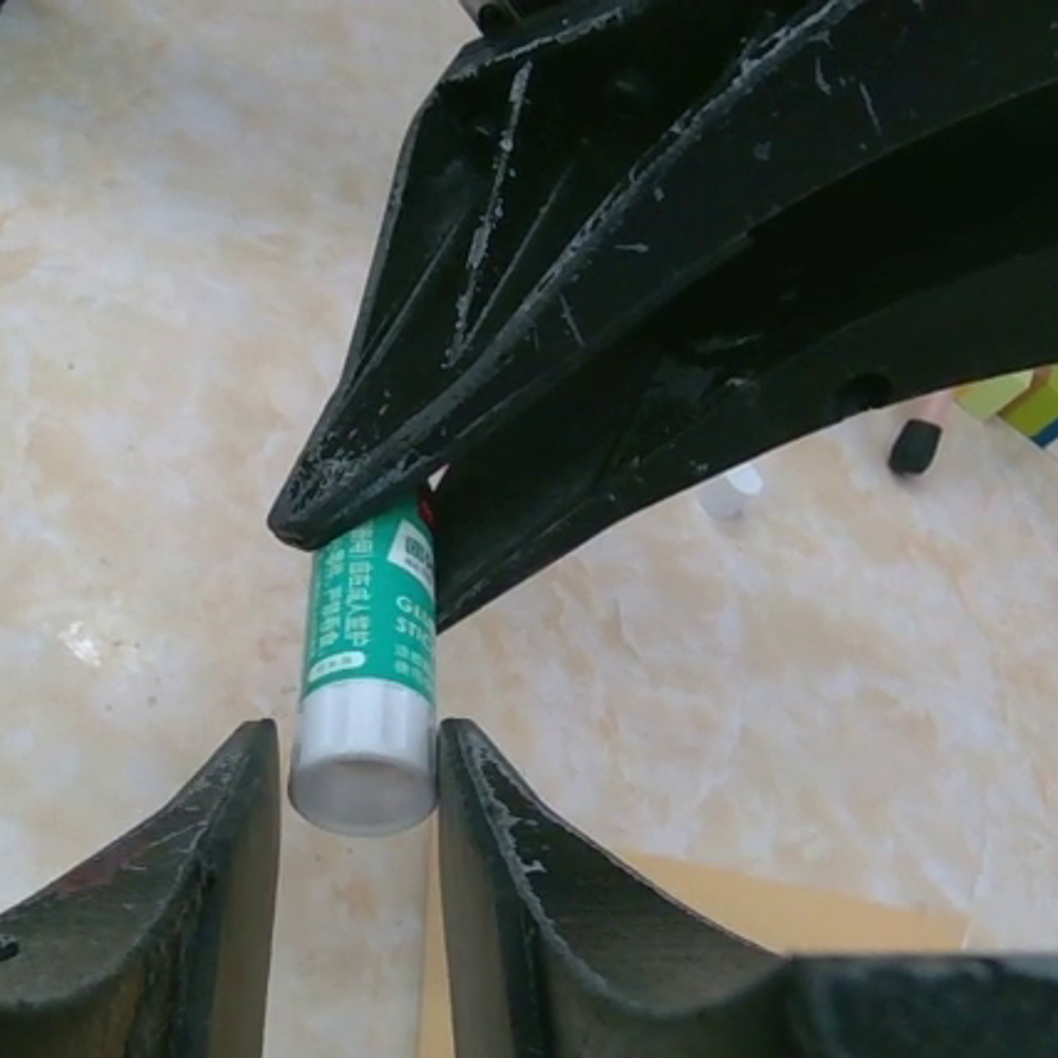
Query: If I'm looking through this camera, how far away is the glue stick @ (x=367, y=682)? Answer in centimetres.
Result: 14cm
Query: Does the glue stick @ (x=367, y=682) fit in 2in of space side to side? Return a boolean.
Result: True
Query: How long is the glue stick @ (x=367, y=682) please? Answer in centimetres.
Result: 5cm
